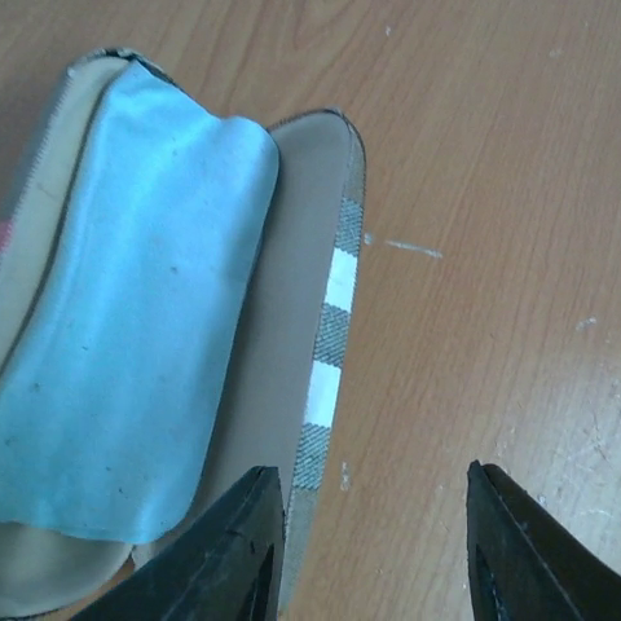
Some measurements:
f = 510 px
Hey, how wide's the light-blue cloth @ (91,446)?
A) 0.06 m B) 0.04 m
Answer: A) 0.06 m
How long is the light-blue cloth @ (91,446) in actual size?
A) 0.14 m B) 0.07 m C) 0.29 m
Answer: A) 0.14 m
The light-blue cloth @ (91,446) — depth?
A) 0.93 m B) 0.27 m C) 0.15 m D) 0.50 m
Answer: C) 0.15 m
